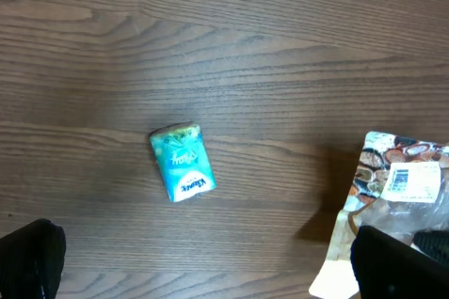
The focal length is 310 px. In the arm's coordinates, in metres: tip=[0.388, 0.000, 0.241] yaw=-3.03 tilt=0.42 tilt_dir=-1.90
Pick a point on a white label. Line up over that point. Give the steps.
White label: at (412, 186)
Where the gripper would land: (164, 148)
Error right in the picture ≈ 0.212 m
Error up in the picture ≈ -0.027 m
Picture right, in the arm's axes = (cos(yaw), sin(yaw)) = (cos(-3.03), sin(-3.03)) = (-0.994, -0.111)
Picture up, in the arm's axes = (-sin(yaw), cos(yaw)) = (0.111, -0.994)
Move = error right × picture right + error up × picture up = 0.212 × (-0.994, -0.111) + (-0.027) × (0.111, -0.994) = (-0.214, 0.003) m
Goal = tip + move = (0.388, 0.000) + (-0.214, 0.003) = (0.174, 0.003) m
Distance to move = √((-0.214)² + 0.003²) = 0.214 m
Lined up already (within 0.02 m)? 0.214 ≥ 0.02, so no
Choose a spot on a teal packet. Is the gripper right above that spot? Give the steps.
Teal packet: at (178, 145)
Where the gripper would land: (164, 148)
Error right in the picture ≈ 0.013 m
Error up in the picture ≈ 0.003 m
Picture right, in the arm's axes = (cos(yaw), sin(yaw)) = (cos(-3.03), sin(-3.03)) = (-0.994, -0.111)
Picture up, in the arm's axes = (-sin(yaw), cos(yaw)) = (0.111, -0.994)
Move = error right × picture right + error up × picture up = 0.013 × (-0.994, -0.111) + 0.003 × (0.111, -0.994) = (-0.013, -0.004) m
Goal = tip + move = (0.388, 0.000) + (-0.013, -0.004) = (0.375, -0.004) m
Distance to move = √((-0.013)² + (-0.004)²) = 0.014 m
Lined up (within 0.02 m)? 0.014 < 0.02, so yes
